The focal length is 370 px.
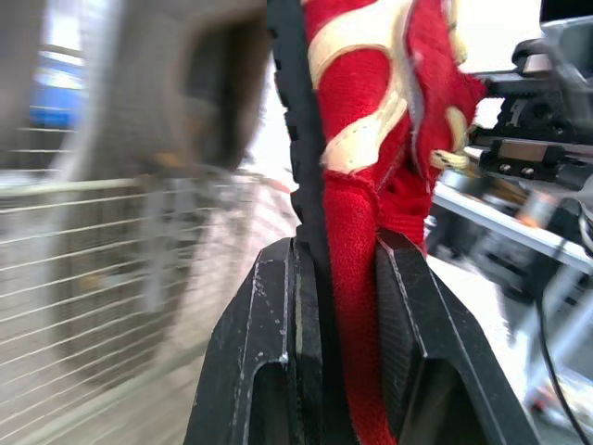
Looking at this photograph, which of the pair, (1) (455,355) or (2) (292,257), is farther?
(2) (292,257)

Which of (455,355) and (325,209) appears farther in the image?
(325,209)

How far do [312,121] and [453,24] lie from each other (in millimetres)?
56

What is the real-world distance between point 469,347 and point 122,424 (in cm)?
26.9

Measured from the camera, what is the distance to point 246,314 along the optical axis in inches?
2.55

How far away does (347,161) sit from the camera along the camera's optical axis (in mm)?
85

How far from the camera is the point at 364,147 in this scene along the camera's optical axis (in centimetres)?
8.4

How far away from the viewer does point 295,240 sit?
8.8 centimetres

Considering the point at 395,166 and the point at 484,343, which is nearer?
the point at 484,343

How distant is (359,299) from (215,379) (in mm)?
34

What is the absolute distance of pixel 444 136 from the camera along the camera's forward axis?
108 mm

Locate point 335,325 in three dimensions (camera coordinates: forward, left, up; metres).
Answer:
(0.081, -0.008, -0.023)

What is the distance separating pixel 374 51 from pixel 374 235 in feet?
0.144

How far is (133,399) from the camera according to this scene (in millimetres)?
261

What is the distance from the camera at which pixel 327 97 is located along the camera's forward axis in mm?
87

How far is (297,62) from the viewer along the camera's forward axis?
0.296 feet

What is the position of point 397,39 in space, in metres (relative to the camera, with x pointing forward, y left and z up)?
(0.088, -0.024, 0.044)

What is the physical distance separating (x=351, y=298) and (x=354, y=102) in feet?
0.147

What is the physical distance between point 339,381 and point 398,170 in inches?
2.21

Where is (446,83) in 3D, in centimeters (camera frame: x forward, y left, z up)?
(10.2, -4.1, 3.9)

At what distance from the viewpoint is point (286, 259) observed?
77mm
